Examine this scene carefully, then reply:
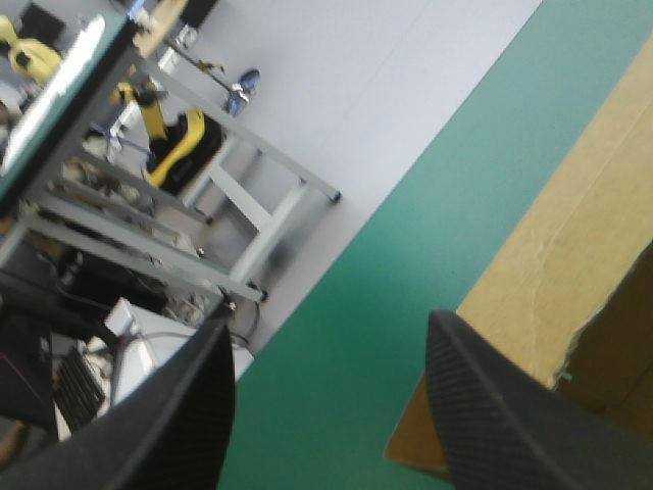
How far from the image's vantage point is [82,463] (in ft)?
0.21

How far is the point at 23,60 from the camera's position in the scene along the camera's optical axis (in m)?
3.26

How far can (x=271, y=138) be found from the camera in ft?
10.34

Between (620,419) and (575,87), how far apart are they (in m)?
0.37

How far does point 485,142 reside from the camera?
64.9cm

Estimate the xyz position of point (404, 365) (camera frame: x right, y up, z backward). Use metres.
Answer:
(0.091, -0.163, -0.565)

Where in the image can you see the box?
(571, 255)

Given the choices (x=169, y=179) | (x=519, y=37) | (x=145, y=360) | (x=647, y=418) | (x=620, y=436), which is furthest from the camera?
(x=169, y=179)

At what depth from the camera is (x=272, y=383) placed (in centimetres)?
70.0

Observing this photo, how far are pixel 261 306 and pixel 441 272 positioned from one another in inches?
70.73

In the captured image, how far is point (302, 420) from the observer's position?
630 millimetres

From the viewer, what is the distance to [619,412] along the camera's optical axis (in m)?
0.40

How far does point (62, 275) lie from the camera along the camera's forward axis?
2.30m

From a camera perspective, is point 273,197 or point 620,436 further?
point 273,197

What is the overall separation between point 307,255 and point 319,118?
937 mm

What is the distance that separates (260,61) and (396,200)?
350.4 cm

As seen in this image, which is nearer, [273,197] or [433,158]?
[433,158]

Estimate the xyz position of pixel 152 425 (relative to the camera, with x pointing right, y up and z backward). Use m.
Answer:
(-0.025, -0.030, -0.075)
